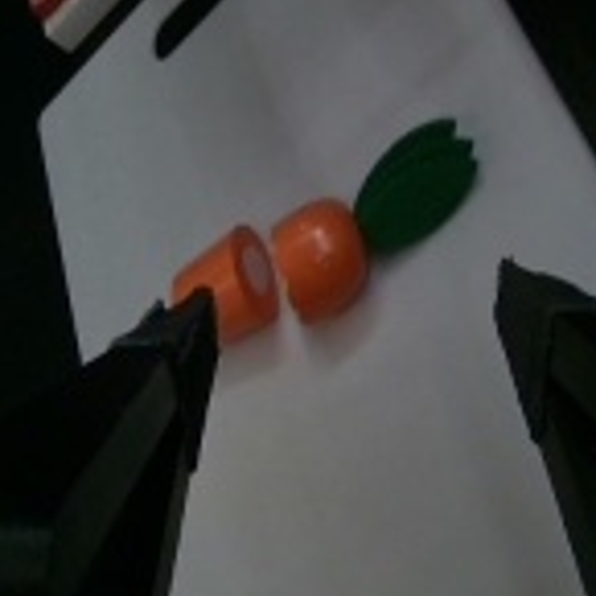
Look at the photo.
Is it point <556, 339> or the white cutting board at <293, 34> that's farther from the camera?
The white cutting board at <293, 34> is further away.
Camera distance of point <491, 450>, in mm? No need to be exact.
261 mm from the camera.
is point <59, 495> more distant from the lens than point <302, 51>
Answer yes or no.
No.
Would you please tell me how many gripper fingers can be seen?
There are two gripper fingers in view.
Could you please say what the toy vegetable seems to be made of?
Painted wood, it seems
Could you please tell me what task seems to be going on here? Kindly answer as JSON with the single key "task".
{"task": "handling a toy carrot that is in pieces on a cutting board"}
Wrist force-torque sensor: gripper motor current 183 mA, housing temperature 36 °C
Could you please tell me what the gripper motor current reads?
The gripper motor current reads 183 mA.
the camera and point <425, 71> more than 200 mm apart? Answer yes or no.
Yes.
